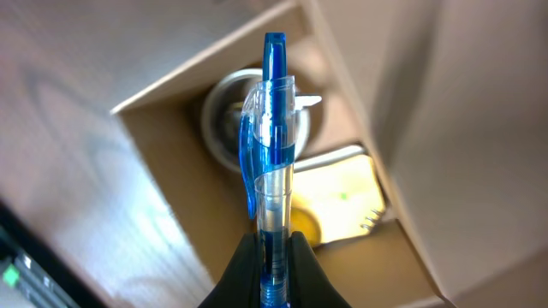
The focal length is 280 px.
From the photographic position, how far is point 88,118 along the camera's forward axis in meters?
0.29

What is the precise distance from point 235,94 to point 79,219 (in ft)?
0.83

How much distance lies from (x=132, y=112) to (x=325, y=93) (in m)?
0.15

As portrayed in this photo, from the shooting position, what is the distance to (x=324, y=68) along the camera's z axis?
236 millimetres

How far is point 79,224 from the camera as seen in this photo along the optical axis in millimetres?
332

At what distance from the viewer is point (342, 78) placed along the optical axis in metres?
0.23

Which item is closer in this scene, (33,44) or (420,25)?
(420,25)

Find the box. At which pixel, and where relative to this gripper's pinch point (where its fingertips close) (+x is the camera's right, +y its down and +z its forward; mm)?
(163, 150), offset (-75, -37, 98)

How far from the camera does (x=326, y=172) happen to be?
0.772 ft

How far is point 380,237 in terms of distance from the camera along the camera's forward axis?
10.36 inches

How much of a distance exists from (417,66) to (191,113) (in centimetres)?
19.5

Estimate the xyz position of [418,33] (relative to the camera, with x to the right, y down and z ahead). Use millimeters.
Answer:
(116, -94, 218)

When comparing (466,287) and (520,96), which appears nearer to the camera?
(520,96)

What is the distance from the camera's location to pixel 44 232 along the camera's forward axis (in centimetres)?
34.6

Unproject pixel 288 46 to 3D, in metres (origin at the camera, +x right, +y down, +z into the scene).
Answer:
(0.015, -0.090, 0.236)

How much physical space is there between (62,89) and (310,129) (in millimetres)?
262

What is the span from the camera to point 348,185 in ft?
0.78
